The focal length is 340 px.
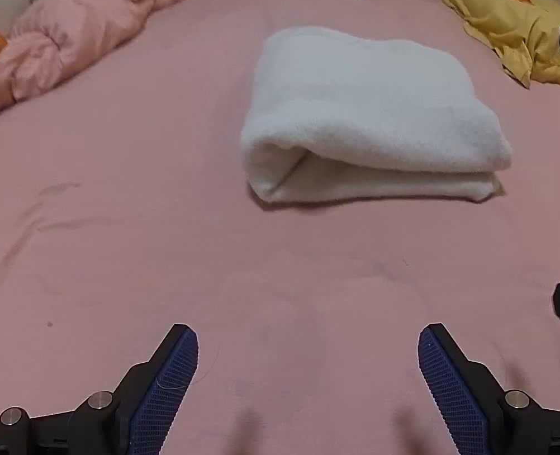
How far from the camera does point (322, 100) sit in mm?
256

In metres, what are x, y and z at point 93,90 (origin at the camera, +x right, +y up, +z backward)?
(-0.334, 0.242, -0.513)

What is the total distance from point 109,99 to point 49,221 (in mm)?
258

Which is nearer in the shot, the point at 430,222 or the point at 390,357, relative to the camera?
the point at 390,357

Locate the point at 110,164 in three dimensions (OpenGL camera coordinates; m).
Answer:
(-0.194, 0.073, -0.354)

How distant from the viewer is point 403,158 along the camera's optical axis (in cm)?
25.0

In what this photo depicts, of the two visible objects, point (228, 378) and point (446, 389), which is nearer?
point (446, 389)

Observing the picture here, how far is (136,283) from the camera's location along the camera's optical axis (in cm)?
24.7

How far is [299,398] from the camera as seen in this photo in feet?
0.598

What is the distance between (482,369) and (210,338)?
0.173m

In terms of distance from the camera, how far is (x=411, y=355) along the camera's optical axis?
19.0 centimetres

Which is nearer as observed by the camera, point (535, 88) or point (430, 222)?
point (430, 222)

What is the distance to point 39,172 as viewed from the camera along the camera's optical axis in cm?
36.9

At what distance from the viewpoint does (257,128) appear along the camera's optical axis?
25.2 cm

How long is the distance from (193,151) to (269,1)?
0.685 metres

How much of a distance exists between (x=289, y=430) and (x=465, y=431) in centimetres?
12.7

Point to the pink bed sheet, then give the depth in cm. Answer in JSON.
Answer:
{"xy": [84, 249], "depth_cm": 27.5}

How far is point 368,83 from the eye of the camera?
275 mm
